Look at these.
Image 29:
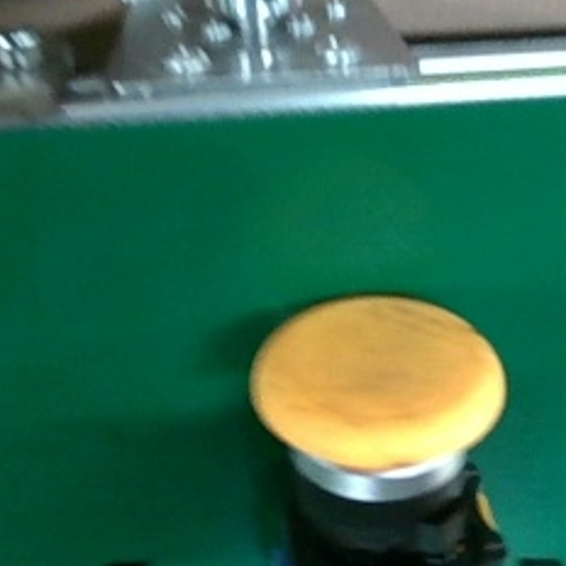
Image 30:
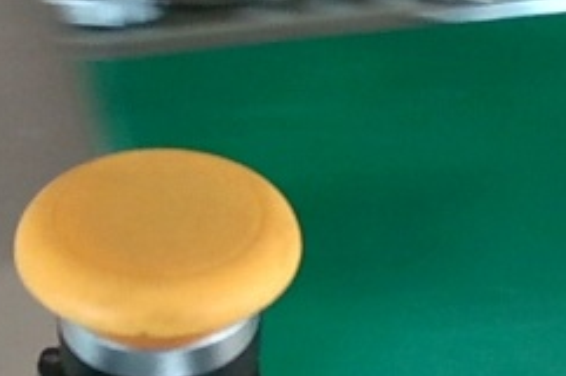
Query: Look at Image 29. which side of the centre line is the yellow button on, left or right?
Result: right
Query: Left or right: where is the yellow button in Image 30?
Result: left
